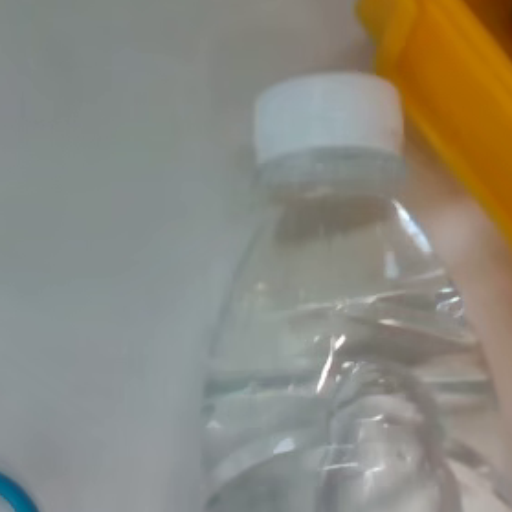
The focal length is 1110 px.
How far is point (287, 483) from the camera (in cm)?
21.1
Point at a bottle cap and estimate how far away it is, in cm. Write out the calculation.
Position in the image: (322, 111)
Edges: (256, 121), (401, 111)
Size in the image = sqrt((401 - 256)^2 + (121 - 111)^2) = 145 px
Real size: about 3.2 cm
Distance = focal length * real size / size in the image = 1110 * 3.2 / 145 = 24.5 cm
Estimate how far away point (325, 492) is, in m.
0.206
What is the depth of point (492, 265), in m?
0.268
